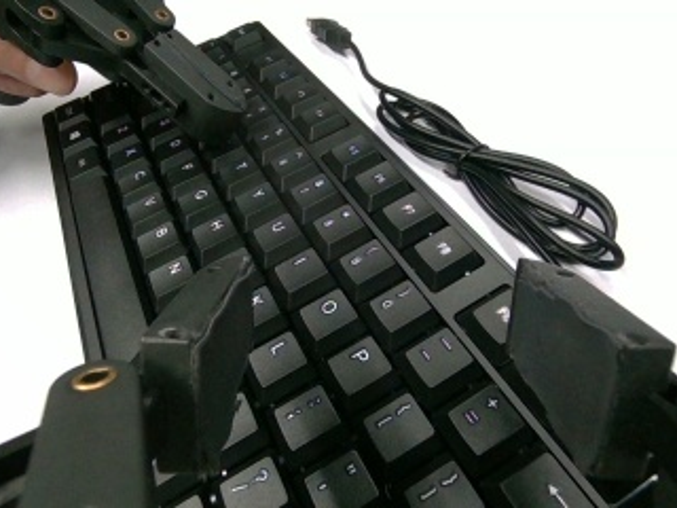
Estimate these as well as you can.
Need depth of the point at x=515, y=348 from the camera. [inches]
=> 3.7 inches.
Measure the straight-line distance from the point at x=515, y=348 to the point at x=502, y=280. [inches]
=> 1.8 inches.
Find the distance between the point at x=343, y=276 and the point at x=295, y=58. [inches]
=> 5.4 inches.
